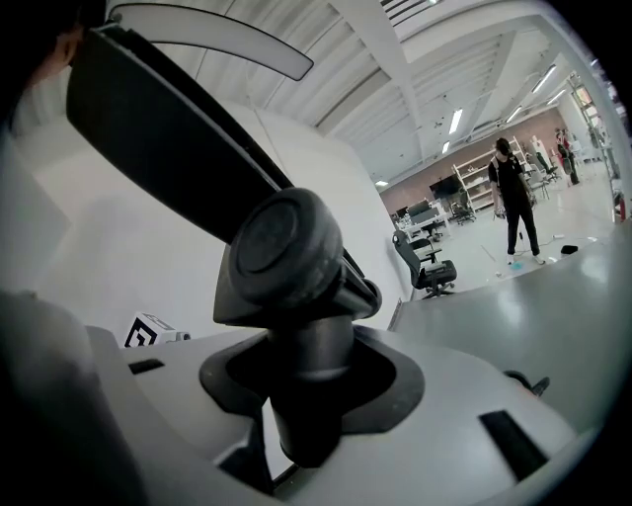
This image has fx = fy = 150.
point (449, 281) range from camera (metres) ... 1.369
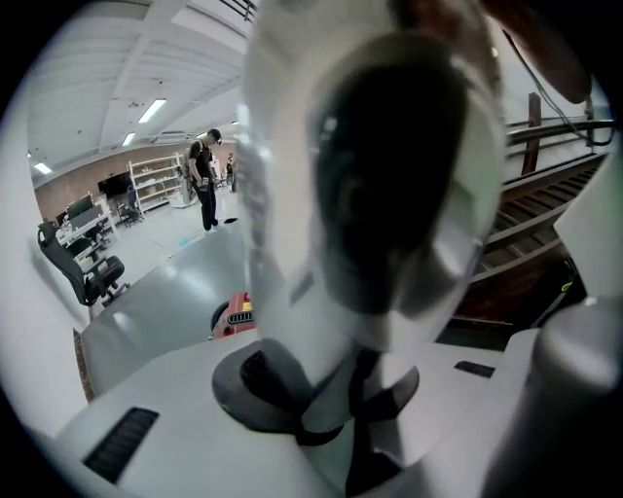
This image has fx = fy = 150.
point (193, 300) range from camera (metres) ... 0.800
